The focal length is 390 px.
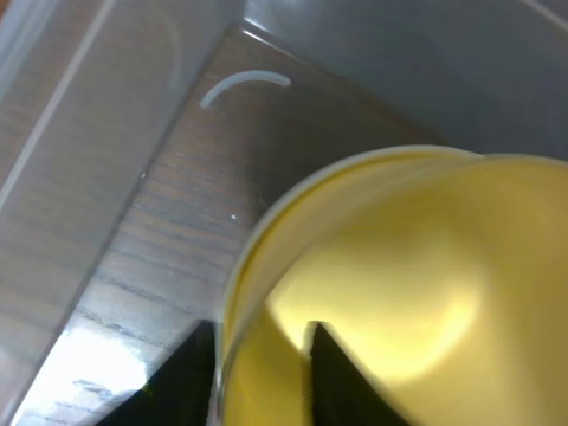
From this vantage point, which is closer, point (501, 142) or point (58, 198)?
point (58, 198)

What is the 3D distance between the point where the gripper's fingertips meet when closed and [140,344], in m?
0.09

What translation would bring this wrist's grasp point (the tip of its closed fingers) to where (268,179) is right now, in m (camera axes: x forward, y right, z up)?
(0.072, 0.000, 0.049)

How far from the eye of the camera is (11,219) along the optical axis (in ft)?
0.49

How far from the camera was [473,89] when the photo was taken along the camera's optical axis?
0.587ft

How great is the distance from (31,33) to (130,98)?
0.151 ft

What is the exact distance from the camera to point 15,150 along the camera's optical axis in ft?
0.49

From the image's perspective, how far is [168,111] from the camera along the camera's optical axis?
157mm

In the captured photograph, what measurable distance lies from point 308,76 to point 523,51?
10.2 cm

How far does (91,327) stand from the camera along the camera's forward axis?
16.0cm

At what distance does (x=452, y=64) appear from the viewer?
0.18 m

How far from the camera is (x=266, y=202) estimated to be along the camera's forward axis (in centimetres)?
16.7

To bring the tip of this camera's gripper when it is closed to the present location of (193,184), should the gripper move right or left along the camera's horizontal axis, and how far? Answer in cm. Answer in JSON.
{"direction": "left", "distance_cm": 3.2}

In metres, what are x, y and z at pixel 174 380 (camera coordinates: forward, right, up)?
(0.068, -0.020, -0.030)

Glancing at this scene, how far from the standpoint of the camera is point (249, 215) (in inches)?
6.55

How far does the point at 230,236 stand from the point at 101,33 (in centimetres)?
9.8

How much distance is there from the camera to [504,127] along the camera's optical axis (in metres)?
0.18

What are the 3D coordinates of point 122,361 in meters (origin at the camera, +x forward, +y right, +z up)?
(0.163, -0.071, -0.065)

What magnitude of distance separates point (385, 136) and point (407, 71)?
0.03 metres

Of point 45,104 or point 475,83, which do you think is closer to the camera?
point 45,104

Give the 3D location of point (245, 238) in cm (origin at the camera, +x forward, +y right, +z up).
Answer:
(16.7, -1.7, -1.1)

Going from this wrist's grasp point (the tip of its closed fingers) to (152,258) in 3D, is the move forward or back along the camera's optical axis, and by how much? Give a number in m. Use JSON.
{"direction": "forward", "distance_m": 0.067}

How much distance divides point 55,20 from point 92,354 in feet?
0.46

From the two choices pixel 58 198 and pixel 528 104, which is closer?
pixel 58 198
